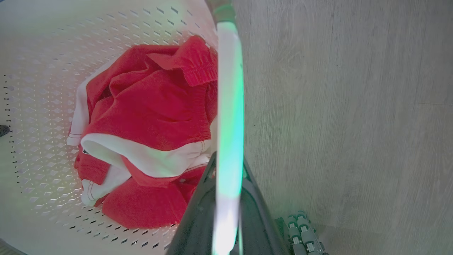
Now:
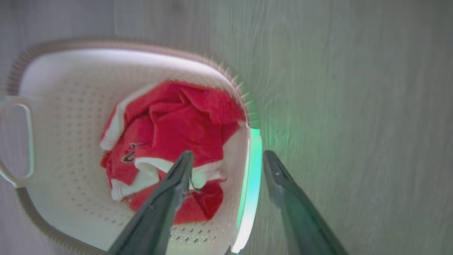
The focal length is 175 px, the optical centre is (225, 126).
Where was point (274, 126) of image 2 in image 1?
[293, 74]
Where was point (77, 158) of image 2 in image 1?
hidden
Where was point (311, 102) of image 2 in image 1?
[320, 57]
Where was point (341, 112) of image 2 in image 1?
[340, 63]
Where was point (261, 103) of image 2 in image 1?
[285, 58]
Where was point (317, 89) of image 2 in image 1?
[324, 48]
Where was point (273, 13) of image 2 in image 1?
out of view
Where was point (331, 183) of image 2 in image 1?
[331, 113]
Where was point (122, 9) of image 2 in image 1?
out of view
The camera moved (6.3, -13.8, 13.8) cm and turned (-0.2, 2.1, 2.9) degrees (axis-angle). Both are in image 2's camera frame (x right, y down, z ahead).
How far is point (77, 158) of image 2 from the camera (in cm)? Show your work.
Match in image 1: hidden, so can't triangulate
Depth by eye ≈ 26.8 cm
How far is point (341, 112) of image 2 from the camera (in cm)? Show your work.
Match in image 1: (340, 63)
Lens distortion: small
With the camera's turn undone = (340, 63) rotated by (0.2, -2.1, -2.9) degrees = (328, 58)
Disparity in y = 58 − 112 = -54 px
Pixels from centre = 58 − 126 = -68 px
Depth = (focal length × move down − pixels from centre × move ahead) ÷ disparity = (175 × (-13.8) − (-68) × 13.8) ÷ (-54) = (-2415 − (-938.4)) ÷ (-54) = -1476.6 ÷ (-54) = 27.3 cm
